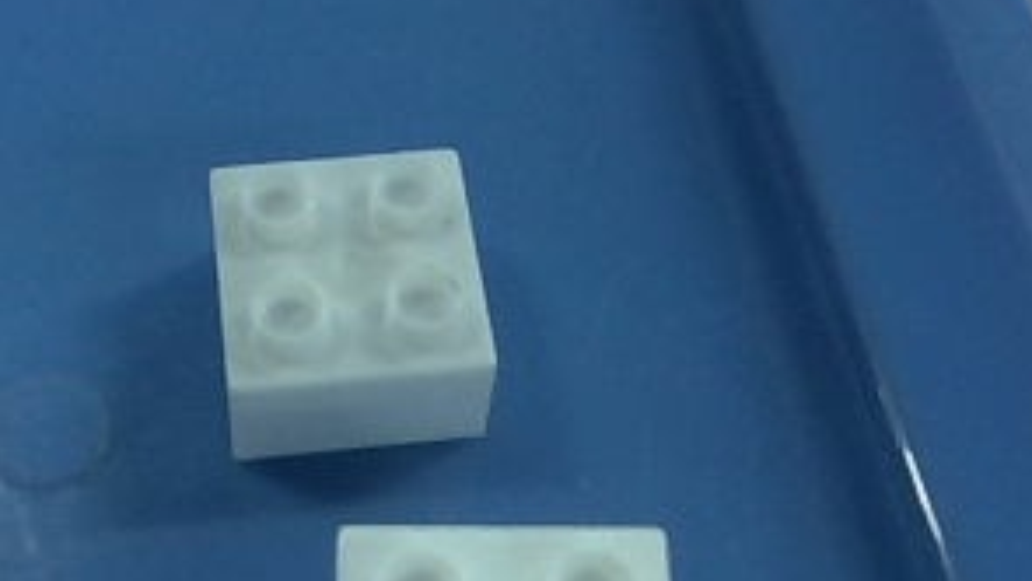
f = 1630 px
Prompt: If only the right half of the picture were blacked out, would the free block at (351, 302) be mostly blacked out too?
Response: No.

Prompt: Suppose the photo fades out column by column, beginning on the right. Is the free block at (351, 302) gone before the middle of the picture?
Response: No.

